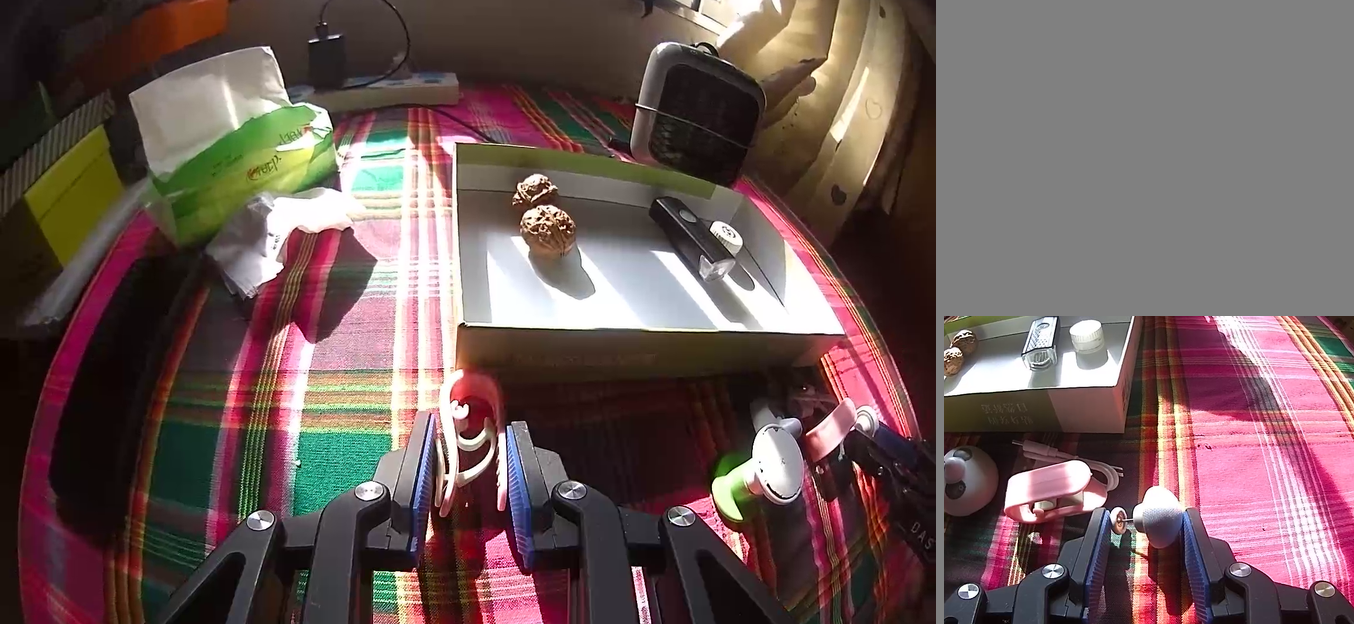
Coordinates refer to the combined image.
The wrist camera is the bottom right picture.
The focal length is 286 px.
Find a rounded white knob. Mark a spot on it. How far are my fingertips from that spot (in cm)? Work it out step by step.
Where the fingertips would meet: at (1144, 523), depth ≈ 12.9 cm
Rounded white knob: at (1159, 516), depth ≈ 10.9 cm
Ahead = object depth − fingertip depth = 10.9 − 12.9 = -2.0 cm
Right of the fingertips ≈ 0.6 cm
Down from the fingertips ≈ -0.9 cm
Straight-line distance = √(ahead² + right² + down²) = √((-2.0)² + 0.6² + (-0.9)²) = 2.3 cm
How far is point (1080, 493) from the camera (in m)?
0.127
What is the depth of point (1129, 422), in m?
0.173
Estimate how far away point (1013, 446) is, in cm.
16.8
